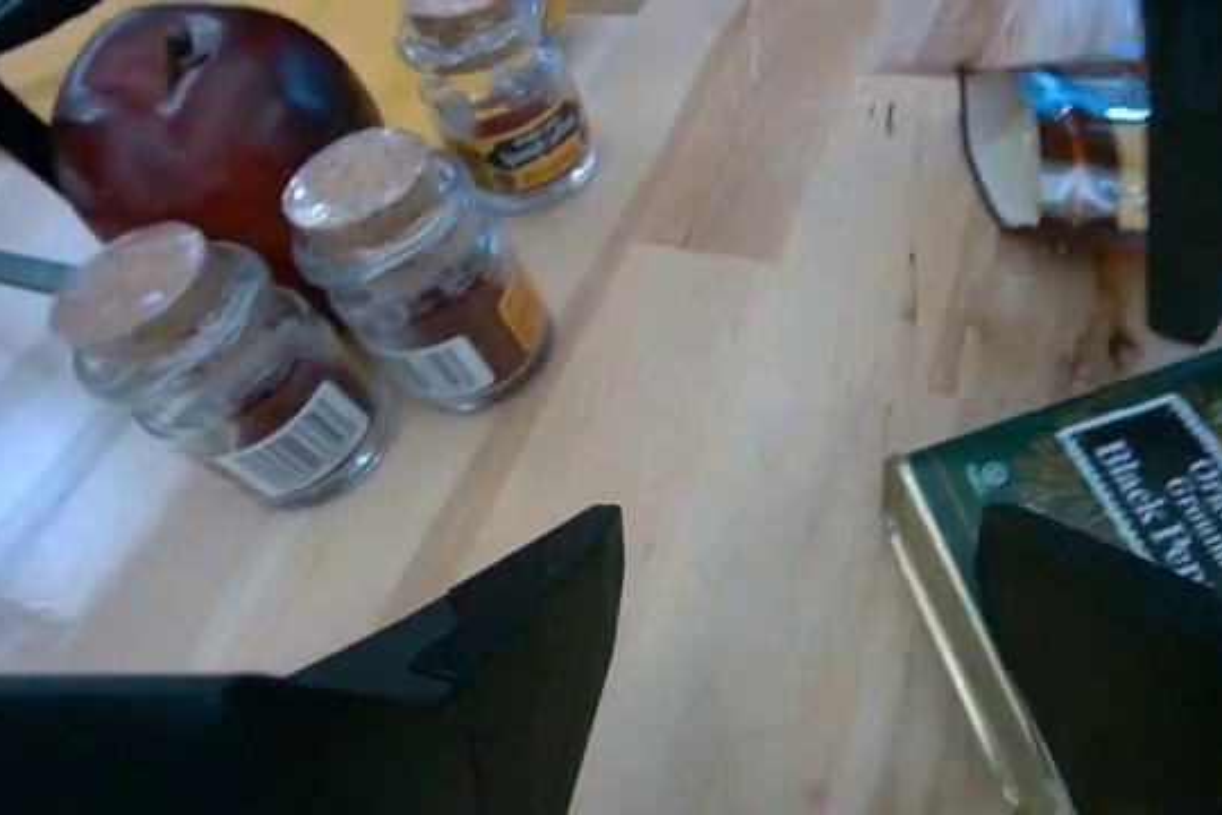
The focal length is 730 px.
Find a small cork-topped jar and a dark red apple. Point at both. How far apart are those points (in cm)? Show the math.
Small cork-topped jar: at (496, 87), depth ≈ 18.9 cm
Dark red apple: at (209, 91), depth ≈ 14.9 cm
Difference in the image plane ≈ 5.1 cm
Depth difference = 18.9 − 14.9 = 4.0 cm
Straight-line distance = √(difference in the image plane² + depth difference²) = √(5.1² + 4.0²) = 6.5 cm
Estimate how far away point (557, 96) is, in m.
0.20
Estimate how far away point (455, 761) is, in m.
0.06
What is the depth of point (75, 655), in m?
0.16
